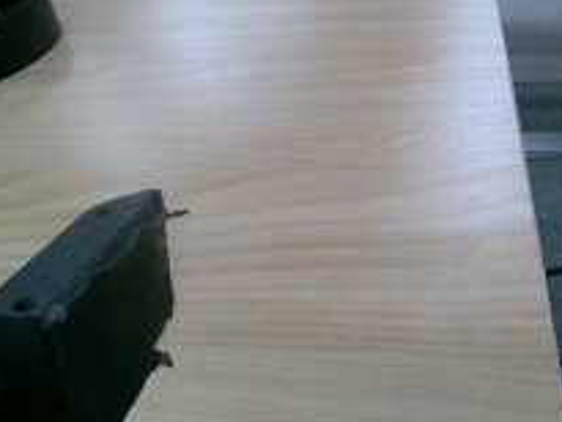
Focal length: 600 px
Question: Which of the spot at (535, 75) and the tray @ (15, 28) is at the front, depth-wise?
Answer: The closer one is the tray @ (15, 28).

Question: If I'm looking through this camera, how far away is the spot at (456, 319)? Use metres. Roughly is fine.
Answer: Somewhere near 0.16 metres.

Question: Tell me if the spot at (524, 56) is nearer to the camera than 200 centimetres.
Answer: Yes

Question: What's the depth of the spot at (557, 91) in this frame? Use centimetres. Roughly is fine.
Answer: Depth: 148 centimetres.

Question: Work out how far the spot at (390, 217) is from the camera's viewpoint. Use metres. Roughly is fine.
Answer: Roughly 0.20 metres from the viewpoint.

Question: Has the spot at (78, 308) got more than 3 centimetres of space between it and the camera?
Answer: Yes

